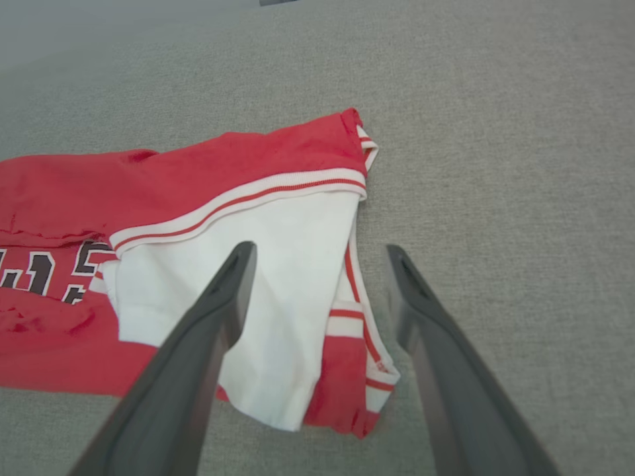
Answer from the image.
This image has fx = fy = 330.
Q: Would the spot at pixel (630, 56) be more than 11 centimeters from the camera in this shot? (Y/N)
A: Y
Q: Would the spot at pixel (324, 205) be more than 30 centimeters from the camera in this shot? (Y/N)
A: N
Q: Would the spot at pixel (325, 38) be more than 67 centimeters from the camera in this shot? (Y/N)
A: N
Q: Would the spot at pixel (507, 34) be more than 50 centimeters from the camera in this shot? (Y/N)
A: N
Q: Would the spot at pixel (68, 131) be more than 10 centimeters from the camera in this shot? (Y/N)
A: Y
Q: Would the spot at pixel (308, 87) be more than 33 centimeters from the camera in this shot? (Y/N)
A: N
